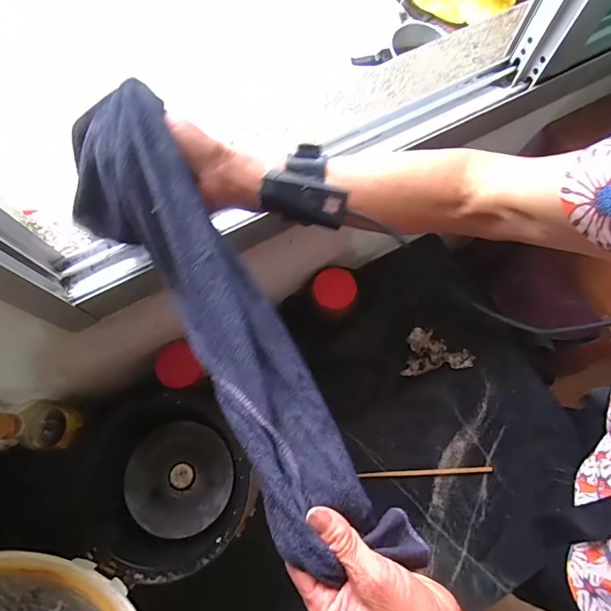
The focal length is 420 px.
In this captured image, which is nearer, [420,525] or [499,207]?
[499,207]

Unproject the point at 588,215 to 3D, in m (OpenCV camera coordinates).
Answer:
(0.160, -0.051, 0.237)

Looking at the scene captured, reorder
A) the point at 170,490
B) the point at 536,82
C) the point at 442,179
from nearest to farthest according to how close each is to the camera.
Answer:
1. the point at 442,179
2. the point at 536,82
3. the point at 170,490

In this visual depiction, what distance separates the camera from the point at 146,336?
595mm

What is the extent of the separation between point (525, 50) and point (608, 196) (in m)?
0.463

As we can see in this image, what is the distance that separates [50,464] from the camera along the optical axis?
823mm

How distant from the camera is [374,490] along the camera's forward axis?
0.721 metres

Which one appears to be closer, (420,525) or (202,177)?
(202,177)

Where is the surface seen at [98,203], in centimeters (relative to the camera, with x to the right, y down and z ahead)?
(-19.3, -9.4, 39.1)

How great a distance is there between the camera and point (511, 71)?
1.931 ft

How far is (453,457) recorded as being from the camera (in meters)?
0.747

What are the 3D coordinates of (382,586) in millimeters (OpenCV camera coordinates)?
(47, 172, 257)

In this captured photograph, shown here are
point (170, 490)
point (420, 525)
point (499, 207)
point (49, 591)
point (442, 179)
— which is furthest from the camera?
point (420, 525)

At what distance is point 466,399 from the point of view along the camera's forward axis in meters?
0.778

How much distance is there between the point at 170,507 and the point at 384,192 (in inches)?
22.10

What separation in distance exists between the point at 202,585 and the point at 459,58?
0.988 m

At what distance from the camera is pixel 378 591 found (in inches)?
10.07

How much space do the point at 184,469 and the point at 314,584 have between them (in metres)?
0.422

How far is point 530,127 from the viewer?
662 mm

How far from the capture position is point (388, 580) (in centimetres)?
26.0

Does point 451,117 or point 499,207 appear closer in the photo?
point 499,207

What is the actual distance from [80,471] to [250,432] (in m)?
0.715

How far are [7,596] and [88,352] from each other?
26.7cm
